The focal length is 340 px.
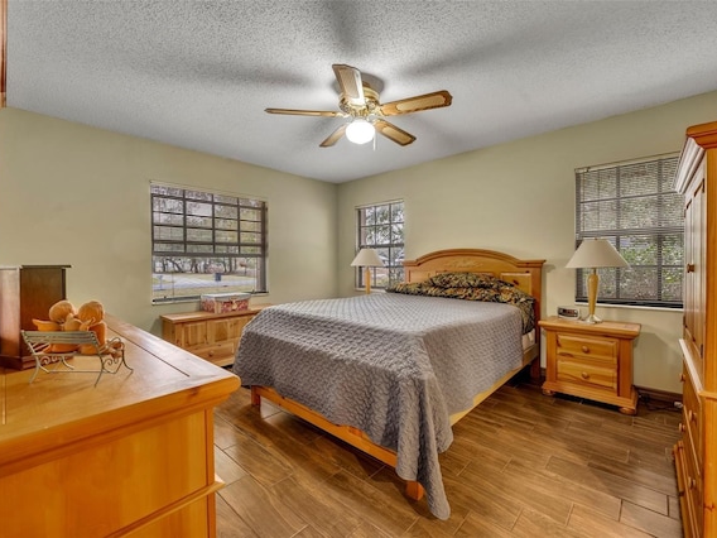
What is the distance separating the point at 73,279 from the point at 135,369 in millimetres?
3119

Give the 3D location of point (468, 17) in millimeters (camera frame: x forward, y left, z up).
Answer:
(1753, -584, 1325)

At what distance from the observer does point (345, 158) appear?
412 cm

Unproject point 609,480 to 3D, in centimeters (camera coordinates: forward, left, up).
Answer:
(178, -137, -115)

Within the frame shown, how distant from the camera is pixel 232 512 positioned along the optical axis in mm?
1666

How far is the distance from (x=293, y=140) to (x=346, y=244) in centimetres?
210

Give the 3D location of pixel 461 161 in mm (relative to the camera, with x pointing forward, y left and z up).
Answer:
(3962, -1228, 1283)

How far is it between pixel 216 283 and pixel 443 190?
9.85 feet

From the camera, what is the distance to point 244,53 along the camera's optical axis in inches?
82.4

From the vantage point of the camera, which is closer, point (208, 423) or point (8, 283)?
point (208, 423)

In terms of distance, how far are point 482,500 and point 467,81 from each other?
260 cm

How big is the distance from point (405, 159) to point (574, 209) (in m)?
1.97

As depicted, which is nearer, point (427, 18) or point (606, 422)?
point (427, 18)

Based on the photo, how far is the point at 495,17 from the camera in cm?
175

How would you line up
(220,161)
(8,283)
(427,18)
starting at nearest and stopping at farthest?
(8,283)
(427,18)
(220,161)

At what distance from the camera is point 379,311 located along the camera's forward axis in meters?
2.66

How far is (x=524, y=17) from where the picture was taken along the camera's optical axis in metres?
1.75

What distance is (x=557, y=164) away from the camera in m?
3.24

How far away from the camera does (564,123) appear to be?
3.07m

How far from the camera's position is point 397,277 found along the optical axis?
4789mm

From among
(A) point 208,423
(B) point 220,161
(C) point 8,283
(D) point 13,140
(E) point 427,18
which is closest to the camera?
(A) point 208,423

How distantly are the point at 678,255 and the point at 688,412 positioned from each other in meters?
1.77

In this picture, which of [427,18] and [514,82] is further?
[514,82]
